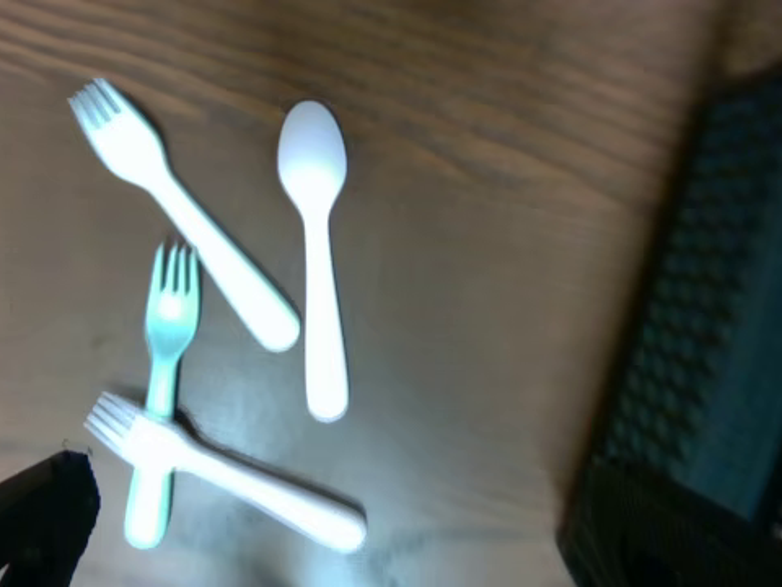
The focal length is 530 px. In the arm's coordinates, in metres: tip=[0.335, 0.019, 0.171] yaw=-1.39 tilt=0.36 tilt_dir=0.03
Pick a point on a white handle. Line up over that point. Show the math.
White handle: at (267, 315)
Going straight down, the gripper lands at: (311, 324)
Offset right in the picture ≈ -0.022 m
Offset up in the picture ≈ 0.005 m
Picture right, in the arm's axes = (cos(yaw), sin(yaw)) = (cos(-1.39), sin(-1.39)) = (0.180, -0.984)
Picture up, in the arm's axes = (-sin(yaw), cos(yaw)) = (0.984, 0.180)
Move = offset right × picture right + offset up × picture up = -0.022 × (0.180, -0.984) + 0.005 × (0.984, 0.180) = (0.001, 0.023) m
Goal = tip + move = (0.335, 0.019) + (0.001, 0.023) = (0.336, 0.042) m
Distance to move = √(0.001² + 0.023²) = 0.023 m
Lined up already (within 0.02 m)? 0.023 ≥ 0.02, so no
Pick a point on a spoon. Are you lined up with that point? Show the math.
Spoon: at (310, 155)
Going straight down, the gripper lands at: (311, 324)
Offset right in the picture ≈ -0.001 m
Offset up in the picture ≈ 0.085 m
Picture right, in the arm's axes = (cos(yaw), sin(yaw)) = (cos(-1.39), sin(-1.39)) = (0.180, -0.984)
Picture up, in the arm's axes = (-sin(yaw), cos(yaw)) = (0.984, 0.180)
Move = offset right × picture right + offset up × picture up = -0.001 × (0.180, -0.984) + 0.085 × (0.984, 0.180) = (0.083, 0.016) m
Goal = tip + move = (0.335, 0.019) + (0.083, 0.016) = (0.418, 0.035) m
Distance to move = √(0.083² + 0.016²) = 0.085 m
Lined up (within 0.02 m)? 0.085 ≥ 0.02, so no
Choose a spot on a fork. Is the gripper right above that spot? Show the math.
Fork: at (123, 136)
Going straight down, the gripper lands at: (311, 324)
Offset right in the picture ≈ -0.093 m
Offset up in the picture ≈ 0.093 m
Picture right, in the arm's axes = (cos(yaw), sin(yaw)) = (cos(-1.39), sin(-1.39)) = (0.180, -0.984)
Picture up, in the arm's axes = (-sin(yaw), cos(yaw)) = (0.984, 0.180)
Move = offset right × picture right + offset up × picture up = -0.093 × (0.180, -0.984) + 0.093 × (0.984, 0.180) = (0.075, 0.108) m
Goal = tip + move = (0.335, 0.019) + (0.075, 0.108) = (0.410, 0.127) m
Distance to move = √(0.075² + 0.108²) = 0.131 m
Lined up (within 0.02 m)? 0.131 ≥ 0.02, so no
